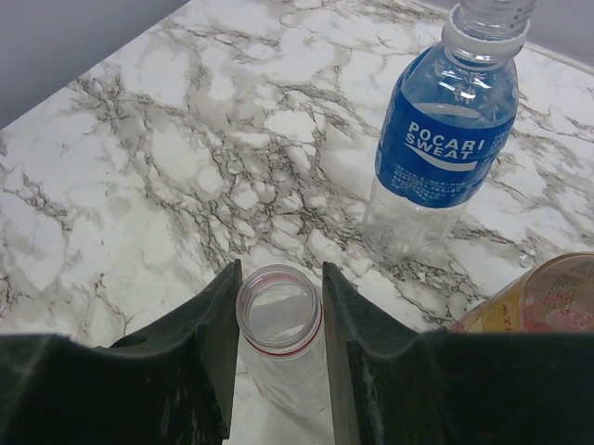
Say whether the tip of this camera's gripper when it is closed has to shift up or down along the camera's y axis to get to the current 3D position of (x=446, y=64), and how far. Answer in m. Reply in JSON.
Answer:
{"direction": "up", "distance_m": 0.091}

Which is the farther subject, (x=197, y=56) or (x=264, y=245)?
(x=197, y=56)

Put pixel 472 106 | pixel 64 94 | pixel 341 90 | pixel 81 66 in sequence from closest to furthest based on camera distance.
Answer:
pixel 472 106 < pixel 341 90 < pixel 64 94 < pixel 81 66

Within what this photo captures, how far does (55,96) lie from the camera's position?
17.06 inches

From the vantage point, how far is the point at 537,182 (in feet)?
1.084

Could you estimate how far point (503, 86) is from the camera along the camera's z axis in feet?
0.513

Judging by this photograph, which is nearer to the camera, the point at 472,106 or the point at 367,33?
the point at 472,106

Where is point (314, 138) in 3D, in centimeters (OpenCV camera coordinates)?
(1.5, -8.9, 37.3)

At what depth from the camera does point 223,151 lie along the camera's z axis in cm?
37.4

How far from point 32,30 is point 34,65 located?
0.039 meters

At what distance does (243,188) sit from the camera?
35.2cm

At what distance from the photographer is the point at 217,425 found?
0.094 metres

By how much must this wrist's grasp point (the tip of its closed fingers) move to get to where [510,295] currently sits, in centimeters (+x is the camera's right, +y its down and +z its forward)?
(10.0, 1.2, 1.2)

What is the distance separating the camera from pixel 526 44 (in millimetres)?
414

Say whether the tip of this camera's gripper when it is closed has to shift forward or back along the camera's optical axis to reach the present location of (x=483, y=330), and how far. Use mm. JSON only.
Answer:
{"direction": "forward", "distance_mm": 30}

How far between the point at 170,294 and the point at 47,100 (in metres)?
0.310

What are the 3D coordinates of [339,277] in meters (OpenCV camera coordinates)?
(0.013, 0.018, 0.125)

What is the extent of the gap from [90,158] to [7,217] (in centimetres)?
9.6

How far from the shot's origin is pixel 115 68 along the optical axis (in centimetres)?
44.8

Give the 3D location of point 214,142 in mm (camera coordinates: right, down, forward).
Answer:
(-89, -87, 381)

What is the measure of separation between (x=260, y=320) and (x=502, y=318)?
0.358 ft

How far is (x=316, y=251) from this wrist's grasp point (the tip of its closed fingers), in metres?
0.169

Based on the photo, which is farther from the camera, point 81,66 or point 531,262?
point 81,66

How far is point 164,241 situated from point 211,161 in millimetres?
94

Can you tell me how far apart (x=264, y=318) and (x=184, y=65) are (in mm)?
401

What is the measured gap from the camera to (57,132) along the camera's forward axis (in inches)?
15.99

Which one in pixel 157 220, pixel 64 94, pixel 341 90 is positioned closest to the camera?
pixel 157 220
